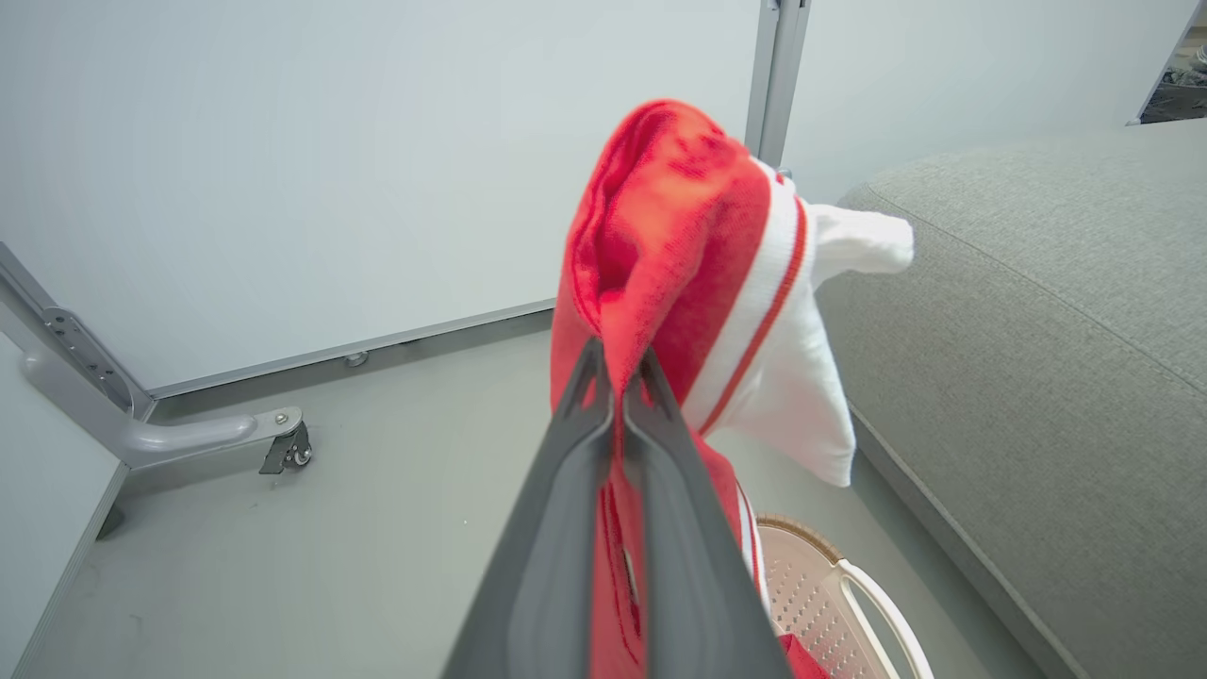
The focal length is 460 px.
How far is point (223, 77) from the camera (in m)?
0.47
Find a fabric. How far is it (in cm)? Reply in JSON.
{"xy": [1020, 352], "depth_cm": 33.6}
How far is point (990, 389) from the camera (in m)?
0.36
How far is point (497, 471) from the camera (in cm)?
61.3
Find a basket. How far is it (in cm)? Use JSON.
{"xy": [811, 573], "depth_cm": 38.7}
